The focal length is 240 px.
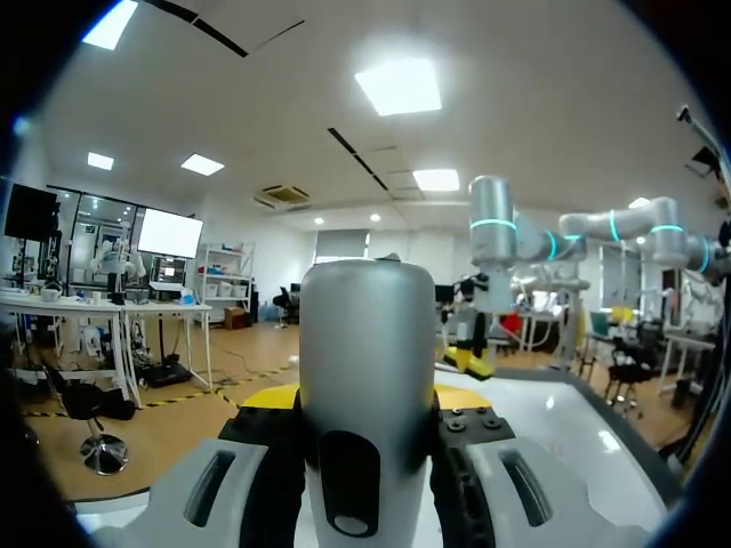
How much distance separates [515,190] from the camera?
117.51 inches

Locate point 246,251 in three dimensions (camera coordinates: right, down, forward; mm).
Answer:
(-2728, -673, 4755)

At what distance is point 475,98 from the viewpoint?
4.860 ft

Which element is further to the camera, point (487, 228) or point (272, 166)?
point (272, 166)

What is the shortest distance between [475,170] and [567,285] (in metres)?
1.968

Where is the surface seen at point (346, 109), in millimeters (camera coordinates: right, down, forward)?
(-232, -1641, 1849)

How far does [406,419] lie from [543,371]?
2.882ft

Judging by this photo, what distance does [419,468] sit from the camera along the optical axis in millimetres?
73

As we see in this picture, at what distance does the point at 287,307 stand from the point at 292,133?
3727 millimetres

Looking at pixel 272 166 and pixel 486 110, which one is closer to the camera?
pixel 486 110

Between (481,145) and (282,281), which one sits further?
(282,281)

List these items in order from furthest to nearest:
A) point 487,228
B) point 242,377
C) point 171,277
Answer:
point 242,377 → point 171,277 → point 487,228

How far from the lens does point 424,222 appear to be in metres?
4.851

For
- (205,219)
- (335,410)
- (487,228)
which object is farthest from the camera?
(205,219)

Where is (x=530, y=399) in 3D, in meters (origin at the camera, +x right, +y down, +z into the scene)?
(0.400, 0.293, 0.460)

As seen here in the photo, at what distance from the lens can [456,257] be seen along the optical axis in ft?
16.037

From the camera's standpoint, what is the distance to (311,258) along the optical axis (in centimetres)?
617.6

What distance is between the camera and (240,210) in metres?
4.514

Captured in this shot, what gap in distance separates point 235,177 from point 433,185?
3.169 metres

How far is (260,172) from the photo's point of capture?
3.179 m

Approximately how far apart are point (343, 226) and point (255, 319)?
9.616 feet

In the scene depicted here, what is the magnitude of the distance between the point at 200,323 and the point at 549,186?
20.687 feet

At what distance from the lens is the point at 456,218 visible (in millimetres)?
4438
